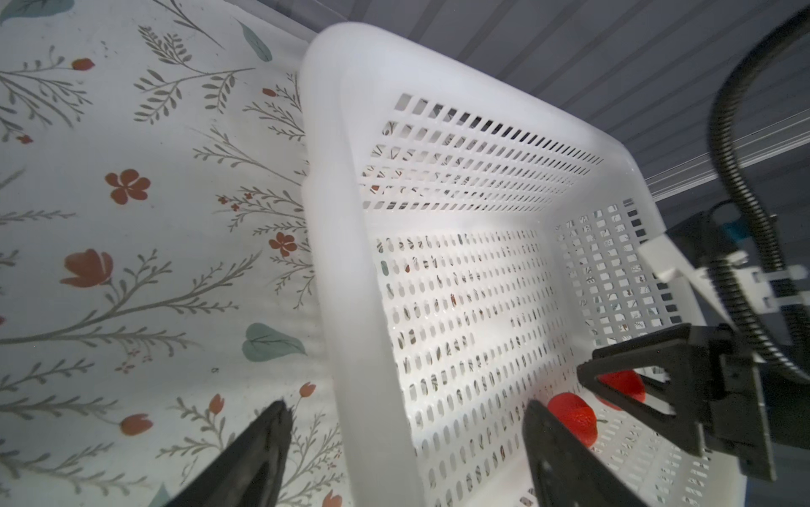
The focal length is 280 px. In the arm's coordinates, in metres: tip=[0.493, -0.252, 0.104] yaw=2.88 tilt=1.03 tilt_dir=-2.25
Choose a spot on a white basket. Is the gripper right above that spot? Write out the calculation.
White basket: at (482, 213)
Spot straight below the gripper: (321, 406)
Gap right in the image ≈ 0.128 m
Gap up in the image ≈ 0.150 m
Image right, in the arm's axes = (cos(yaw), sin(yaw)) = (cos(2.88), sin(2.88)) = (-0.966, 0.259)
Image up, in the arm's axes = (-sin(yaw), cos(yaw)) = (-0.259, -0.966)
Move = gap right × image right + gap up × image up = 0.128 × (-0.966, 0.259) + 0.150 × (-0.259, -0.966) = (-0.162, -0.112) m
Goal = tip + move = (0.493, -0.252) + (-0.162, -0.112) = (0.331, -0.364) m
Length of the move = √((-0.162)² + (-0.112)²) = 0.197 m
Lined up (within 0.02 m)? 0.197 ≥ 0.02, so no
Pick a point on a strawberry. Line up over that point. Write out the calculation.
Strawberry: at (569, 407)
Spot straight below the gripper: (321, 406)
Gap right in the image ≈ 0.193 m
Gap up in the image ≈ -0.003 m
Image right, in the arm's axes = (cos(yaw), sin(yaw)) = (cos(2.88), sin(2.88)) = (-0.966, 0.259)
Image up, in the arm's axes = (-sin(yaw), cos(yaw)) = (-0.259, -0.966)
Move = gap right × image right + gap up × image up = 0.193 × (-0.966, 0.259) + (-0.003) × (-0.259, -0.966) = (-0.186, 0.053) m
Goal = tip + move = (0.493, -0.252) + (-0.186, 0.053) = (0.307, -0.199) m
Length of the move = √((-0.186)² + 0.053²) = 0.193 m
Lined up before moving (within 0.02 m)? 0.193 ≥ 0.02, so no
